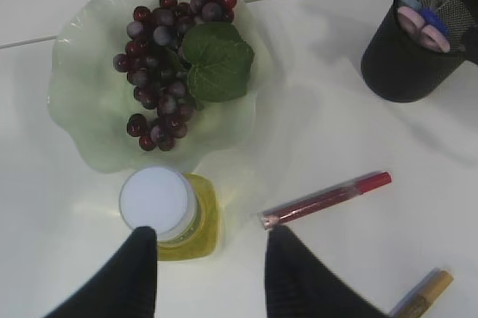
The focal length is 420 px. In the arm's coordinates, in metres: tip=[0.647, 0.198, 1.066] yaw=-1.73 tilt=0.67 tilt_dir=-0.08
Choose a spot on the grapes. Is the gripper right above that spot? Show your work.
Grapes: at (163, 80)
Spot straight below the gripper: (226, 267)
Offset right in the picture ≈ -0.060 m
Offset up in the picture ≈ 0.179 m
Picture right, in the arm's axes = (cos(yaw), sin(yaw)) = (cos(-1.73), sin(-1.73)) = (-0.159, -0.987)
Picture up, in the arm's axes = (-sin(yaw), cos(yaw)) = (0.987, -0.159)
Move = offset right × picture right + offset up × picture up = -0.060 × (-0.159, -0.987) + 0.179 × (0.987, -0.159) = (0.186, 0.031) m
Goal = tip + move = (0.647, 0.198) + (0.186, 0.031) = (0.833, 0.229) m
Distance to move = √(0.186² + 0.031²) = 0.189 m
Lined up (within 0.02 m)? 0.189 ≥ 0.02, so no
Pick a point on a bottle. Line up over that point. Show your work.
Bottle: at (160, 201)
Spot straight below the gripper: (226, 267)
Offset right in the picture ≈ -0.031 m
Offset up in the picture ≈ 0.031 m
Picture right, in the arm's axes = (cos(yaw), sin(yaw)) = (cos(-1.73), sin(-1.73)) = (-0.159, -0.987)
Picture up, in the arm's axes = (-sin(yaw), cos(yaw)) = (0.987, -0.159)
Move = offset right × picture right + offset up × picture up = -0.031 × (-0.159, -0.987) + 0.031 × (0.987, -0.159) = (0.036, 0.026) m
Goal = tip + move = (0.647, 0.198) + (0.036, 0.026) = (0.683, 0.224) m
Distance to move = √(0.036² + 0.026²) = 0.044 m
Lined up before moving (within 0.02 m)? 0.044 ≥ 0.02, so no
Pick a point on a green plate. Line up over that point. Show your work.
Green plate: at (82, 115)
Spot straight below the gripper: (226, 267)
Offset right in the picture ≈ -0.142 m
Offset up in the picture ≈ 0.145 m
Picture right, in the arm's axes = (cos(yaw), sin(yaw)) = (cos(-1.73), sin(-1.73)) = (-0.159, -0.987)
Picture up, in the arm's axes = (-sin(yaw), cos(yaw)) = (0.987, -0.159)
Move = offset right × picture right + offset up × picture up = -0.142 × (-0.159, -0.987) + 0.145 × (0.987, -0.159) = (0.166, 0.117) m
Goal = tip + move = (0.647, 0.198) + (0.166, 0.117) = (0.813, 0.315) m
Distance to move = √(0.166² + 0.117²) = 0.203 m
Lined up before moving (within 0.02 m)? 0.203 ≥ 0.02, so no
